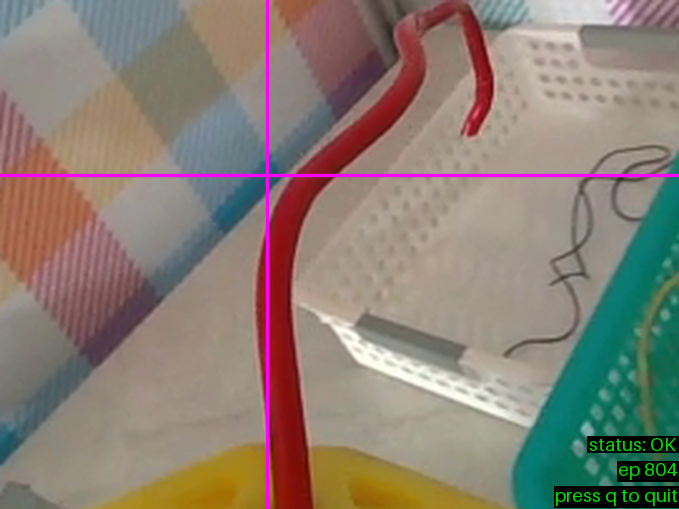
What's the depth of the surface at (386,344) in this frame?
~0.598 m
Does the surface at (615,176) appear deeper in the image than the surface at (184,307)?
No
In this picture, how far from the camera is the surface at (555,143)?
~0.769 m
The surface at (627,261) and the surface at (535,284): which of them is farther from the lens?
The surface at (535,284)
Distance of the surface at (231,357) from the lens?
~0.765 m
